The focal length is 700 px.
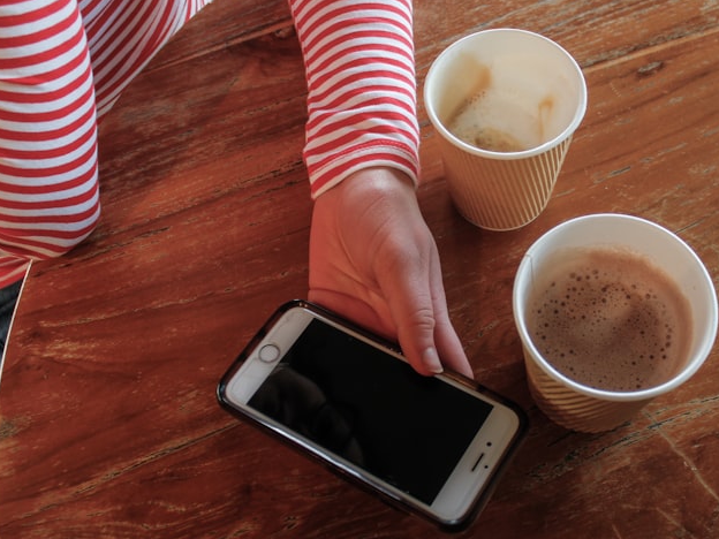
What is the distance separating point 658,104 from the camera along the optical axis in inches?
24.0

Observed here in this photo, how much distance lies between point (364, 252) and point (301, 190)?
11cm

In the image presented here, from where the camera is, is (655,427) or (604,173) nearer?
(655,427)

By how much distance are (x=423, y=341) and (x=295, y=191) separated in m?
0.21

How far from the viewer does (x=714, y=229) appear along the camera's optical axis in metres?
0.56

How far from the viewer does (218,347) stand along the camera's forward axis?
566mm

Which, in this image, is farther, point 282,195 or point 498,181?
point 282,195

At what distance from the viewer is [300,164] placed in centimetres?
64

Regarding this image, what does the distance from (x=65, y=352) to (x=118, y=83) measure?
37 cm

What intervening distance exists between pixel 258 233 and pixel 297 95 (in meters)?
0.15

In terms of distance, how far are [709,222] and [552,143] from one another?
0.18 m

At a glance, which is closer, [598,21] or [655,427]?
[655,427]

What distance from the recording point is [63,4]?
0.60 m

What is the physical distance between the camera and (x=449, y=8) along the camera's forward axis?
0.69m

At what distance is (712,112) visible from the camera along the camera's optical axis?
60 cm

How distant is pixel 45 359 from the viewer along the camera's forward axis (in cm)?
59

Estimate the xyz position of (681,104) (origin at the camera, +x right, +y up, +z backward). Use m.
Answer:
(0.28, 0.14, -0.61)

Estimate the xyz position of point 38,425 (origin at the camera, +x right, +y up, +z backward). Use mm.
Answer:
(-255, -125, -564)

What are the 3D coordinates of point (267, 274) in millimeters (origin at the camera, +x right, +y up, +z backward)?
(-76, -5, -591)

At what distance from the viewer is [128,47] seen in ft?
2.63

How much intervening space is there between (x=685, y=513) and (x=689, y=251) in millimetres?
183
